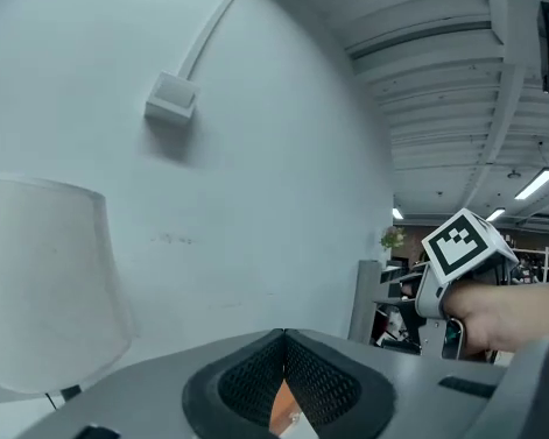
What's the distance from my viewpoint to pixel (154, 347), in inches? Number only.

10.1

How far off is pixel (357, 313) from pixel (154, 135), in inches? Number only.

45.4

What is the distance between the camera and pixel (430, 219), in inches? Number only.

186.3

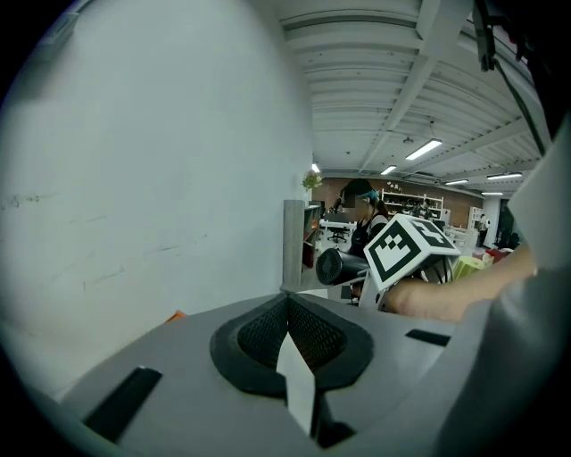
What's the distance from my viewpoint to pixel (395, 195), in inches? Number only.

173.9

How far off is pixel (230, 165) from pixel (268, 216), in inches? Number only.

12.7

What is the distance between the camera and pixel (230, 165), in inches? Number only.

15.6

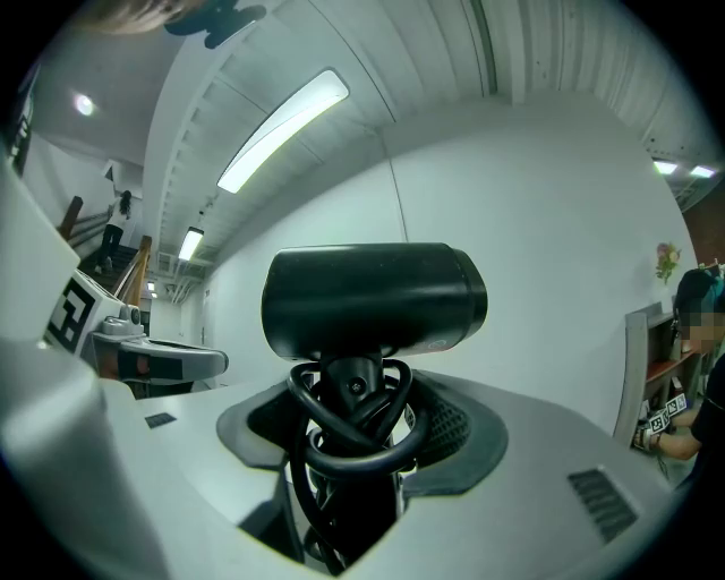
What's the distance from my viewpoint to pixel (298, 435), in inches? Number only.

3.1

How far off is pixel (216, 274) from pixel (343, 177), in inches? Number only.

103.3

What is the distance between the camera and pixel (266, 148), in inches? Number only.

32.7

